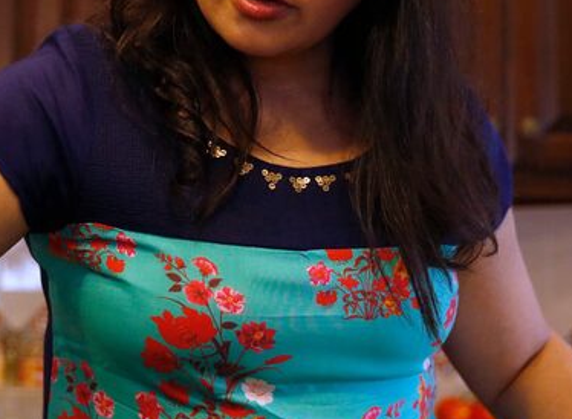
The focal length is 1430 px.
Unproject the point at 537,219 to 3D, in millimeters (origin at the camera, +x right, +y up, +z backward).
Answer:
(547, -21, -3167)

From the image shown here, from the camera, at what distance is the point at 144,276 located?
3.89ft

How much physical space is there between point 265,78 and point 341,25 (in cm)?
12

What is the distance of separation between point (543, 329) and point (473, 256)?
0.18 m

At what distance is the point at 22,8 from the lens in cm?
267

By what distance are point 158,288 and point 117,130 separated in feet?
0.50

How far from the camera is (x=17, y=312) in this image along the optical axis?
3.01 metres

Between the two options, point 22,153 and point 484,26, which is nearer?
point 22,153

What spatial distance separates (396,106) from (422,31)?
0.27ft

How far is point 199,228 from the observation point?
3.98 ft

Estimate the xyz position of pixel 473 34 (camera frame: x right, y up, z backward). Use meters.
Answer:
(0.19, 0.18, -1.49)

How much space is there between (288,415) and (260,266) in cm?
12

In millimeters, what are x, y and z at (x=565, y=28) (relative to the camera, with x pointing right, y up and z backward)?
(546, 356, -2844)

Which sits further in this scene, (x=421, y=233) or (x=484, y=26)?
(x=484, y=26)

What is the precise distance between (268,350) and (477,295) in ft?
1.05

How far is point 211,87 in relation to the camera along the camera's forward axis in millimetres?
1288

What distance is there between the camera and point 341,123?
4.45 ft

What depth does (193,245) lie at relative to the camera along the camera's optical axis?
120 cm

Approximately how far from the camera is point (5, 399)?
2839 mm

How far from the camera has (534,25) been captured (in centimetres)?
283

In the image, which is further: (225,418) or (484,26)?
(484,26)
